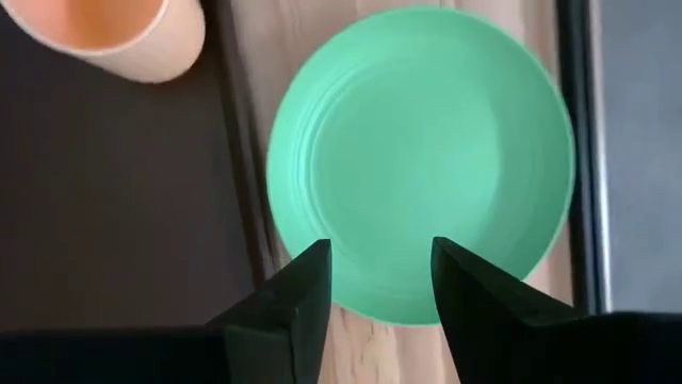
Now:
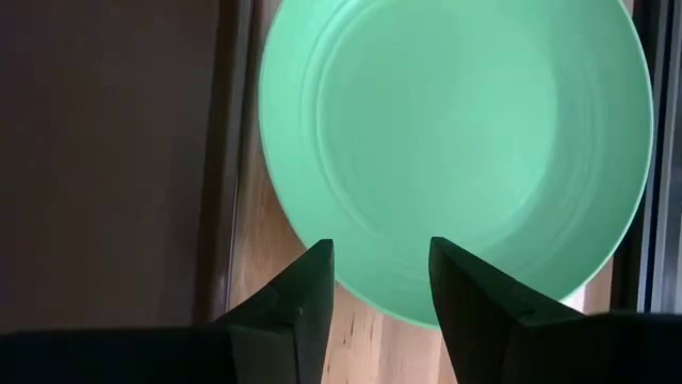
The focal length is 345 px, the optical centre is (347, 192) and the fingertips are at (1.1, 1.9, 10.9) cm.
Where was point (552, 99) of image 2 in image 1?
[496, 135]
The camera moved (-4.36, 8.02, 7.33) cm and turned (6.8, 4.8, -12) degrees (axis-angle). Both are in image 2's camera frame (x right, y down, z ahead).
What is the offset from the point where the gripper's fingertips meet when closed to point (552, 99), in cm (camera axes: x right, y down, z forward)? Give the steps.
In image 1: (496, 135)
Lens distortion: small
Corrected for the turn = (496, 135) rotated by (-6.8, -4.8, 12) degrees = (466, 205)
Disparity in y = 205 - 99 = 106 px
Pixels from centre = 205 - 192 = 13 px
Depth = (focal length * move down - pixels from centre * move ahead) / disparity = (345 * 8.02 - 13 * 7.33) / 106 = (2766.9 - 95.29) / 106 = 2671.61 / 106 = 25.2 cm
Right of the camera ~ 15.2 cm
Down from the camera ~ -6.8 cm
Offset = (right, down, depth) - fingertips = (15.2, -6.8, 25.2) - (1.1, 1.9, 10.9) = (14.1, -8.7, 14.3) cm
Between the fingers? no
